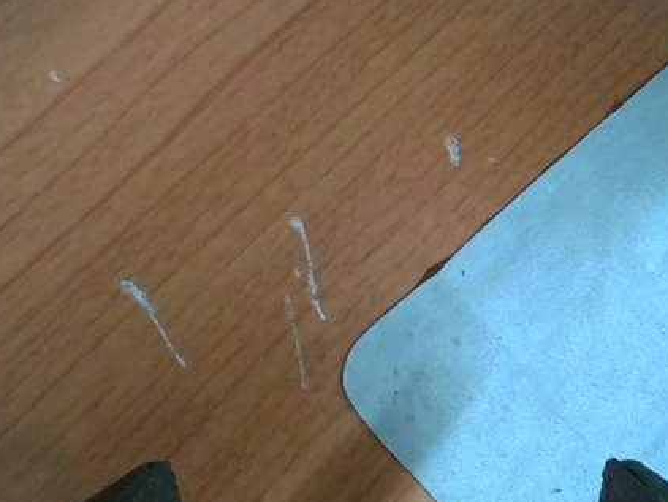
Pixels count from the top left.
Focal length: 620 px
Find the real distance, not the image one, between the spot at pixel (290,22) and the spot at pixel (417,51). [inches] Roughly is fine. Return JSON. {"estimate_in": 1}
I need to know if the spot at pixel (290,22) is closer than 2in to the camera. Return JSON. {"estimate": false}
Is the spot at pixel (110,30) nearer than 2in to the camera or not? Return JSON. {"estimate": false}
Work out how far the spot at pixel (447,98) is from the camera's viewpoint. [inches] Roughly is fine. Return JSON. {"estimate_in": 5}
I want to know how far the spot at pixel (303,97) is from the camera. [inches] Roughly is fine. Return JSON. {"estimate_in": 5}
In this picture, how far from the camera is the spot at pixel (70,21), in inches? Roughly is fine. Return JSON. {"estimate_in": 5}
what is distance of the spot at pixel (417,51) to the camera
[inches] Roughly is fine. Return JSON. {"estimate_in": 5}
